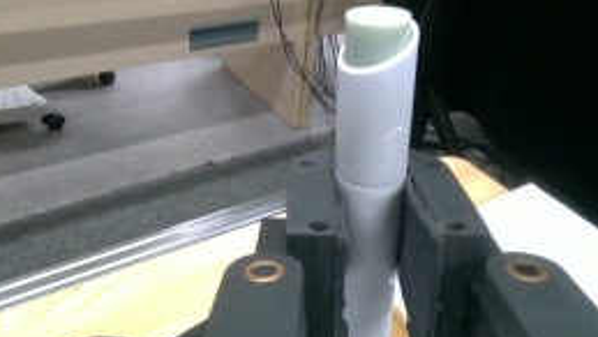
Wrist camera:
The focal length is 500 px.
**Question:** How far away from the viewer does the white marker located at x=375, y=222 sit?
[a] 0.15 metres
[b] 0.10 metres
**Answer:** b

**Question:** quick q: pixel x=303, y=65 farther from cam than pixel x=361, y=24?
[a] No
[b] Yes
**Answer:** b

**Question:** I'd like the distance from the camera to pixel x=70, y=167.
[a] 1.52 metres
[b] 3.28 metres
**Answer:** a

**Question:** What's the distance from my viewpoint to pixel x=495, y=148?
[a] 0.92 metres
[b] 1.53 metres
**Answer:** b

